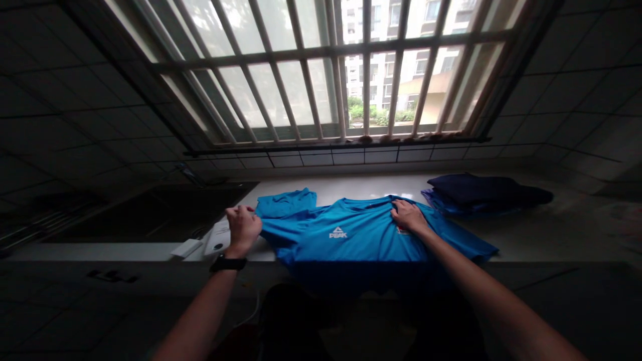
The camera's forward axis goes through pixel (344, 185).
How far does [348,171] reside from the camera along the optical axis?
30.87 inches

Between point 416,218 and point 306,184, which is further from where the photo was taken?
point 306,184

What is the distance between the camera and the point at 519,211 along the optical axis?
0.468m

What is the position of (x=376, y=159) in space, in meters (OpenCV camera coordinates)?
(0.148, -0.159, 0.740)

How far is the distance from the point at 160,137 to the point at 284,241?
0.821 metres

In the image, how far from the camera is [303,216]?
514 millimetres

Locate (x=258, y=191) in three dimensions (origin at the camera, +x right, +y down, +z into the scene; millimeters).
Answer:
(-387, 38, 705)

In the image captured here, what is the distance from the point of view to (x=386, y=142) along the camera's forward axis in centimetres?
67.2

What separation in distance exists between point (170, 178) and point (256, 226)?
69.5 centimetres

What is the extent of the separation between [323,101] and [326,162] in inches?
13.66

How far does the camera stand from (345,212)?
1.706 feet

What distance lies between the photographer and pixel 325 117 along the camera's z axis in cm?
73.6

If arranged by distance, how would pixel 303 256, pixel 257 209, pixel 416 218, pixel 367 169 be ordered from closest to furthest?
pixel 303 256
pixel 416 218
pixel 257 209
pixel 367 169

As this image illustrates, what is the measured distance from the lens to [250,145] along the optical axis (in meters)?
0.716

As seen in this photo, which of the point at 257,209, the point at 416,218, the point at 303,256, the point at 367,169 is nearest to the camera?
the point at 303,256

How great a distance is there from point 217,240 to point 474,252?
0.653m

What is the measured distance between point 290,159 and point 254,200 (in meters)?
0.291

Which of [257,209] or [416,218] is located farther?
[257,209]

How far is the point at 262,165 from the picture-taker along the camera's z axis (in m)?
0.777

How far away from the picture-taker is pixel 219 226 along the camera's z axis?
0.479m

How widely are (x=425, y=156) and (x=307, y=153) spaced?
0.539 meters

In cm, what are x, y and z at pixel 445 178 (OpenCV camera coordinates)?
(33.6, -3.2, 53.0)
